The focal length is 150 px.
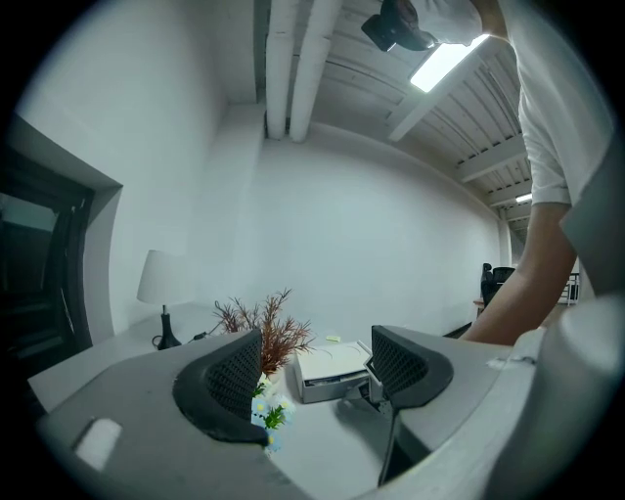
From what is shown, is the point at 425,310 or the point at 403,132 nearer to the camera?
the point at 403,132

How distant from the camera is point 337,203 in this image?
1326mm

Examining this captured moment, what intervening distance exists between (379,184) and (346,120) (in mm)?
842

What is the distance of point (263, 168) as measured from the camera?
1197 mm

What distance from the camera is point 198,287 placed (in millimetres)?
813

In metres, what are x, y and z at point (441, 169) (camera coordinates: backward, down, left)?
(-1.720, -1.281, -2.042)

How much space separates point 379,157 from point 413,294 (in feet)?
5.406

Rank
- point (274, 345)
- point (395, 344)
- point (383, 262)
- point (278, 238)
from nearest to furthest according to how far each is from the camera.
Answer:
point (395, 344)
point (274, 345)
point (278, 238)
point (383, 262)

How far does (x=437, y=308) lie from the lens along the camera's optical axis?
5.097 ft

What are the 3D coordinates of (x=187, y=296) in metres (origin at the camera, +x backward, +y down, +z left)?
(-0.780, 0.309, 0.827)

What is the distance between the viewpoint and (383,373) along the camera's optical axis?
68 millimetres

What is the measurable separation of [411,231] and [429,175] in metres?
1.071

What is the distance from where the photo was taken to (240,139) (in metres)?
0.953

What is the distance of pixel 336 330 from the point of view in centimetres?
123.7

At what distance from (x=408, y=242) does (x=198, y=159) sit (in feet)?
6.819

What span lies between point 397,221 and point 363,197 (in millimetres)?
479

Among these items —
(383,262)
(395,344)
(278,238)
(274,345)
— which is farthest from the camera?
(383,262)

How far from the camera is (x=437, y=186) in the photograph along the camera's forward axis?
1714mm

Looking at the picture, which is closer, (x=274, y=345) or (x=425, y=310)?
(x=274, y=345)

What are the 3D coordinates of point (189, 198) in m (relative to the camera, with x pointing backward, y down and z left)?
(-0.809, -0.356, 0.842)

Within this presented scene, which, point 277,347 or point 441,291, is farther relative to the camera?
point 441,291

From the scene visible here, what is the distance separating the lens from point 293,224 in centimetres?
122.3

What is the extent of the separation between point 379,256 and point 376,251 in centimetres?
6.0
